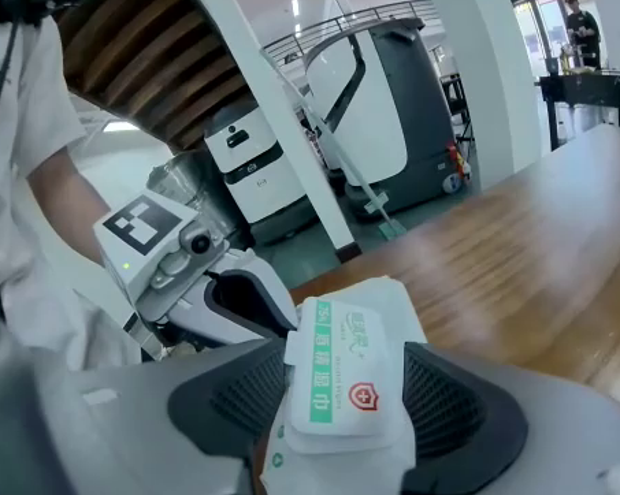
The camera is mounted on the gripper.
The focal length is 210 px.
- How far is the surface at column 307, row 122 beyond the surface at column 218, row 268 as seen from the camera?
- 1.658 meters
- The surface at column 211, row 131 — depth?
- 1.318 meters
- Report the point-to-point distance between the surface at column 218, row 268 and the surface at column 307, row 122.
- 2.076 meters
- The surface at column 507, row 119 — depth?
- 0.482 meters
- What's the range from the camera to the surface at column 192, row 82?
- 1.575 meters
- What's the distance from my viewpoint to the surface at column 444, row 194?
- 1.064 meters
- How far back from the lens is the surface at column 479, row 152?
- 0.731 meters
